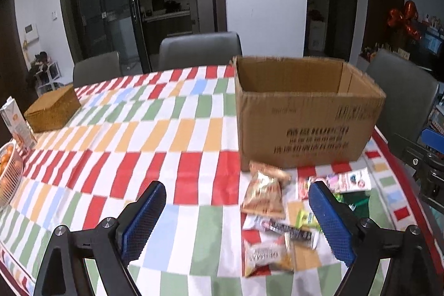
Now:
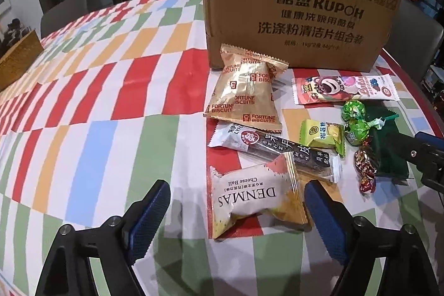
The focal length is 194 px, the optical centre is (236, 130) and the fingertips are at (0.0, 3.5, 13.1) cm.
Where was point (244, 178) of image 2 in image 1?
[263, 247]
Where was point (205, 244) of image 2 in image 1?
[240, 280]
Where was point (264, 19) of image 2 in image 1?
[278, 145]
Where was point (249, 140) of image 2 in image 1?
[265, 226]
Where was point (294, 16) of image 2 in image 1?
[298, 141]
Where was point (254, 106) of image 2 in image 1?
[269, 205]
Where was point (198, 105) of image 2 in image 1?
[234, 199]
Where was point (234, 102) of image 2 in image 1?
[258, 203]
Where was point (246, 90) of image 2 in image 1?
[265, 197]
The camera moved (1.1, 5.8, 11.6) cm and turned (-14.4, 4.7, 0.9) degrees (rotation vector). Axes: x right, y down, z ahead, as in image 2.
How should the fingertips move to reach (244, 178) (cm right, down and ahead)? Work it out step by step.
Same point in image 1: (263, 247)
Lens distortion: too large to triangulate
Estimated depth ≈ 11.1 cm
Right of the camera ≈ 0.5 cm
Down from the camera ≈ 2.9 cm
Offset = (right, down, depth) − fingertips = (0.5, 2.9, 11.1) − (0.0, 3.5, 13.1) = (0.5, -0.6, -2.0) cm
Between the fingers? maybe
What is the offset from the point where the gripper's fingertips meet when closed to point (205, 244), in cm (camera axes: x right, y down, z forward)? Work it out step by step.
Same point in image 1: (240, 280)
Lens distortion: too large to triangulate
Estimated depth ≈ 11.2 cm
Right of the camera ≈ -2.1 cm
Down from the camera ≈ 7.7 cm
Offset = (right, down, depth) − fingertips = (-2.1, 7.7, 11.2) − (0.0, 3.5, 13.1) = (-2.1, 4.2, -1.9) cm
Between the fingers? no
